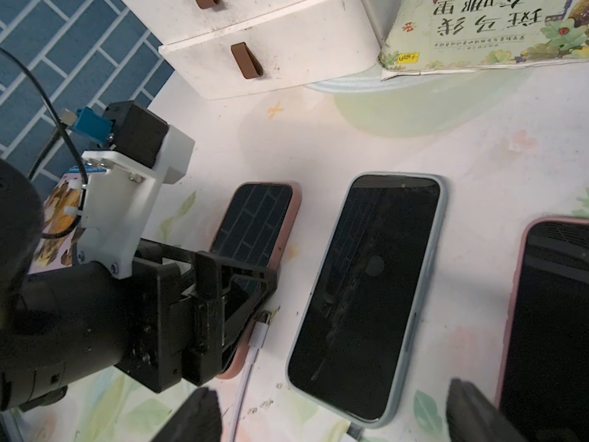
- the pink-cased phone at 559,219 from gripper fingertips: 17.0 centimetres.
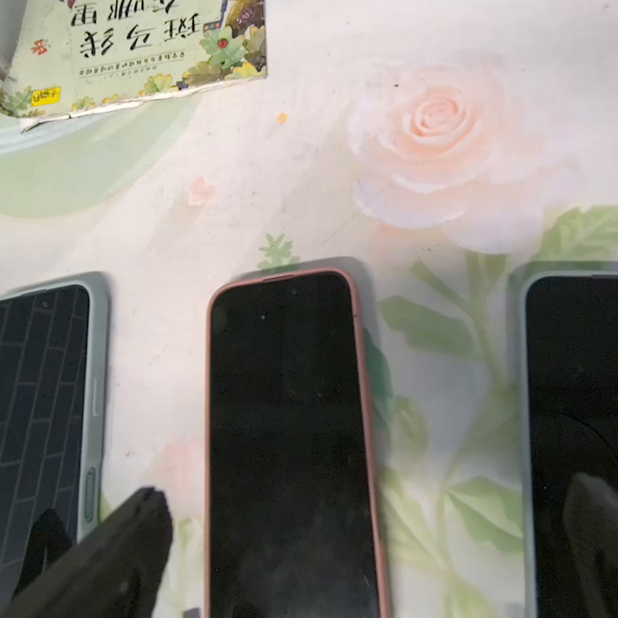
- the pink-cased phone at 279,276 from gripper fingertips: 12.5 centimetres.
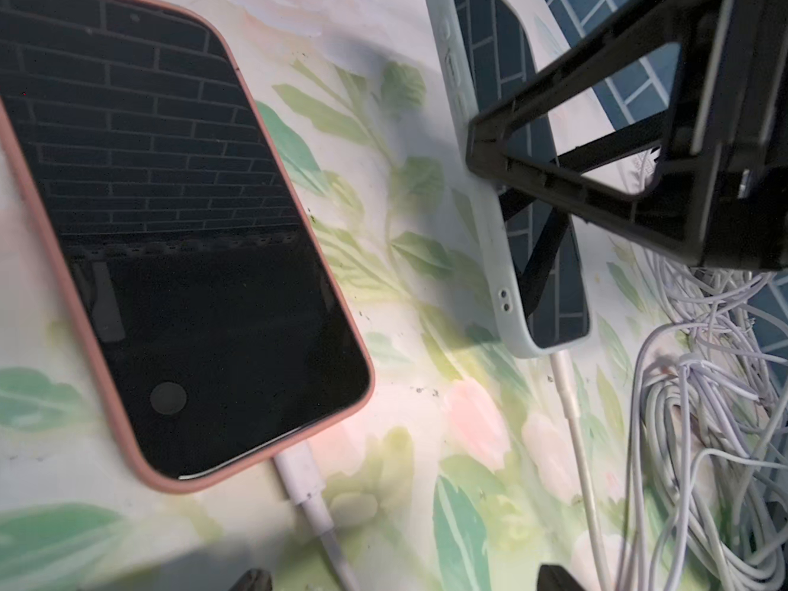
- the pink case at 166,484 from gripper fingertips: 6.0 centimetres.
